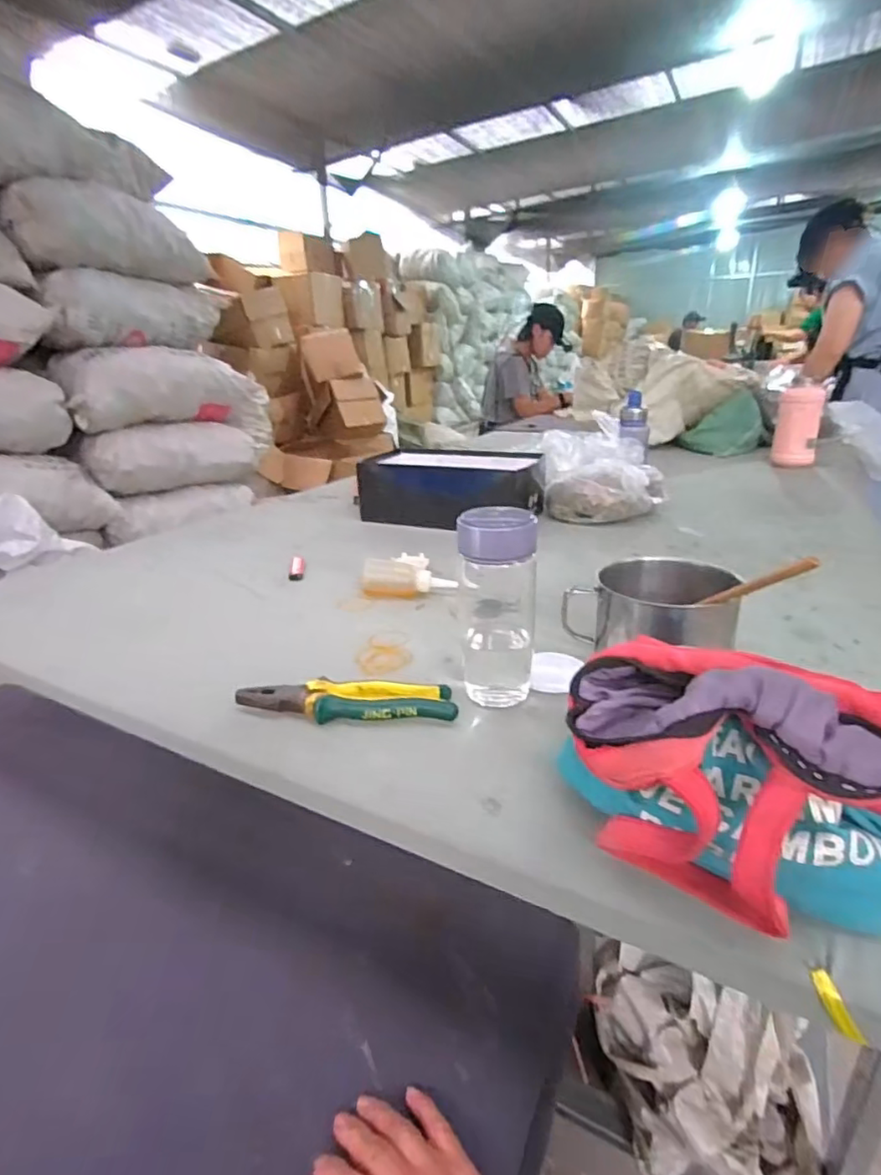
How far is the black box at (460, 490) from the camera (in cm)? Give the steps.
Edge pixels: (356, 490), (542, 490)
Actual size parallel to the image plane ≈ 36.8 cm
Size in pixels = 542 − 356 = 186 px
Focal length ≈ 590 px
Distance = focal length × actual size ÷ size in pixels = 590 × 36.8 ÷ 186 = 116.7 cm
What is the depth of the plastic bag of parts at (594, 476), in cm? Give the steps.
Edge pixels: (544, 475), (663, 476)
Actual size parallel to the image plane ≈ 23.6 cm
Size in pixels = √((663 − 544)² + (476 − 475)²) = 119 px
Distance = focal length × actual size ÷ size in pixels = 590 × 23.6 ÷ 119 = 117.0 cm
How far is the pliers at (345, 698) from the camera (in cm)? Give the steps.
Edge pixels: (234, 701), (453, 701)
Actual size parallel to the image plane ≈ 20.2 cm
Size in pixels = 453 − 234 = 219 px
Distance = focal length × actual size ÷ size in pixels = 590 × 20.2 ÷ 219 = 54.4 cm
